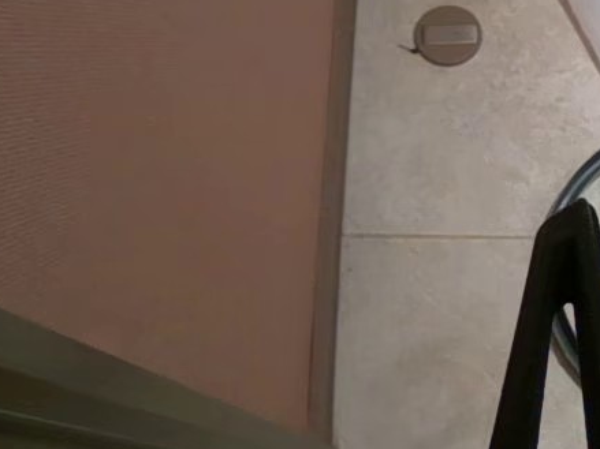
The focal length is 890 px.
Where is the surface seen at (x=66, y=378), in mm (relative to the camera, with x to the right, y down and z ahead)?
(-63, 43, 269)

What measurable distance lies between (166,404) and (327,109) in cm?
41.3

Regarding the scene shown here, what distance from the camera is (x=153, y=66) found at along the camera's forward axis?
361mm

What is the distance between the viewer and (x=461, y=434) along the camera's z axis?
675mm

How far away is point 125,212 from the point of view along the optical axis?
1.103 feet

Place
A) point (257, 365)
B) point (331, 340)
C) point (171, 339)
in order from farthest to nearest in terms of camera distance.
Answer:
point (331, 340) > point (257, 365) > point (171, 339)

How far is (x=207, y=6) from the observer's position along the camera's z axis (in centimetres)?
42.1

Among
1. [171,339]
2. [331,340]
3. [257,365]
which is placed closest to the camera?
[171,339]

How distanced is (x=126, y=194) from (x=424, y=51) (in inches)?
19.29

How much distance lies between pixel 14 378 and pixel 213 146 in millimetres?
204

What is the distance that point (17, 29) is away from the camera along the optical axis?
0.269 meters

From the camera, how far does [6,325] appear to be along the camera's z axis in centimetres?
24.1

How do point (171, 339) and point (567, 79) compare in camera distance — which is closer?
point (171, 339)

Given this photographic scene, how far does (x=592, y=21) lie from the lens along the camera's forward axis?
0.744 meters

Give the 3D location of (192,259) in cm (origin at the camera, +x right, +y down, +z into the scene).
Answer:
(-4.4, 1.6, 40.9)

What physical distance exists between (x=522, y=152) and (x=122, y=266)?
47.1 cm

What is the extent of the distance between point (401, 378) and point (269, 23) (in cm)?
30.4

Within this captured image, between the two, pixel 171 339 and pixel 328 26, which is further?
pixel 328 26

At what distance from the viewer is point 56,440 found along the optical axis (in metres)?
0.349

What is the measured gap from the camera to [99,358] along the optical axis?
28.7 centimetres

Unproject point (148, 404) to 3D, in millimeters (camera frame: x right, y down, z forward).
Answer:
(-49, 61, 319)
